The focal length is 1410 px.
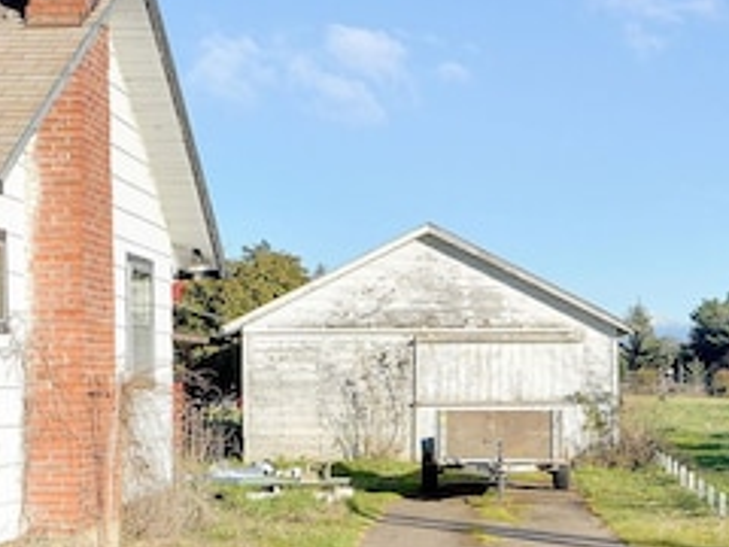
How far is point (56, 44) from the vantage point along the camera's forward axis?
1252cm

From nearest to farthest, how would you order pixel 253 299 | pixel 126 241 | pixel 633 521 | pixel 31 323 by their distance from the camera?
pixel 31 323, pixel 126 241, pixel 633 521, pixel 253 299

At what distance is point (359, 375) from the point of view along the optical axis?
1208 inches

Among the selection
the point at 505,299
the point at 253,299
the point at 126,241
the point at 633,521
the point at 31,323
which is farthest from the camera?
the point at 253,299

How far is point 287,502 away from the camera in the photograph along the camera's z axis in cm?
2026

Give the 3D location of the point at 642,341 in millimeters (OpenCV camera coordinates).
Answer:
(13858, 3405, 69503)

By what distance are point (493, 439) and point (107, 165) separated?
35.2 ft

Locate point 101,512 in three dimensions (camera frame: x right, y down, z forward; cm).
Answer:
(-239, 218, 1297)

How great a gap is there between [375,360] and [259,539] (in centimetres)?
1537

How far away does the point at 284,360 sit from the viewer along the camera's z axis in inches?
1226

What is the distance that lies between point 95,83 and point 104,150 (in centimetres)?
72

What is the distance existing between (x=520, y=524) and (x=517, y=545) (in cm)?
252

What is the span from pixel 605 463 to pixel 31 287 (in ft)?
60.2

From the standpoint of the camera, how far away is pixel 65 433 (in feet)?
41.2

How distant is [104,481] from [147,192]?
432cm

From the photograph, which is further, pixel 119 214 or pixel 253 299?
pixel 253 299

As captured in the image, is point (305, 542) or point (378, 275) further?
point (378, 275)

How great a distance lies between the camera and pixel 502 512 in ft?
67.1

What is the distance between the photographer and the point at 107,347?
13414mm

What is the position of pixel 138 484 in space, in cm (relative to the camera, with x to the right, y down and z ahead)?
(-228, 214, 1437)

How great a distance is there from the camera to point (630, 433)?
95.4ft

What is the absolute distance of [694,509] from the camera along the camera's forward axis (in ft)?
65.4
